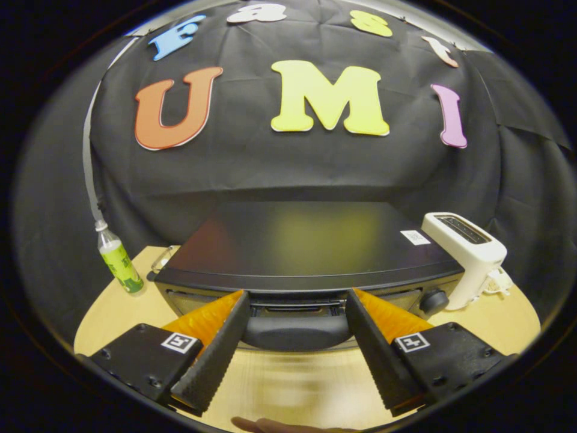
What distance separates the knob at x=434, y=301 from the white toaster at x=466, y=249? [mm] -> I get 157mm.
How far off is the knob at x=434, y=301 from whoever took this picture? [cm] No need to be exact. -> Depth: 14cm.
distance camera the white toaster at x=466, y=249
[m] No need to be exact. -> About 0.21m from the camera.
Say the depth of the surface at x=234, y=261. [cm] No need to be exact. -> Roughly 18cm from the viewpoint.
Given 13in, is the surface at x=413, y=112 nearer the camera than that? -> no
